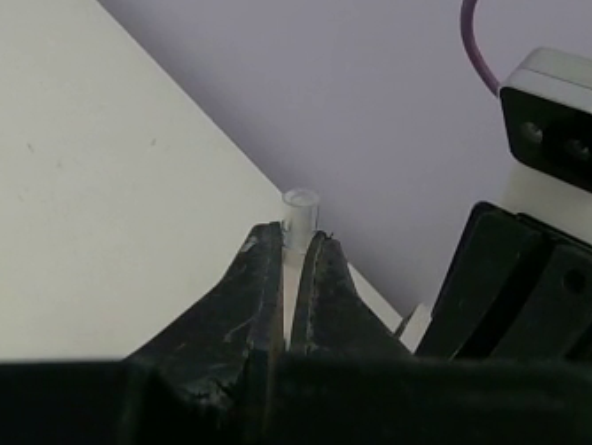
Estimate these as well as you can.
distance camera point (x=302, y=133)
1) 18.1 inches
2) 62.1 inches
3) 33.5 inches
3)
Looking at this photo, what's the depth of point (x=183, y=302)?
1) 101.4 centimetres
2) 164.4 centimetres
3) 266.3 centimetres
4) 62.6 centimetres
4)
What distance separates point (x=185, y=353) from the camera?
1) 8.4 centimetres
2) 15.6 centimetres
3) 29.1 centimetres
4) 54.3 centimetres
1)
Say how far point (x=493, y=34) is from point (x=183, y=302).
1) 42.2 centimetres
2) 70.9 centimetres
1)
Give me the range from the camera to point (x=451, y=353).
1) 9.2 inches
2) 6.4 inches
1)
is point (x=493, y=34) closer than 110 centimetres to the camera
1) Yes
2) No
1)
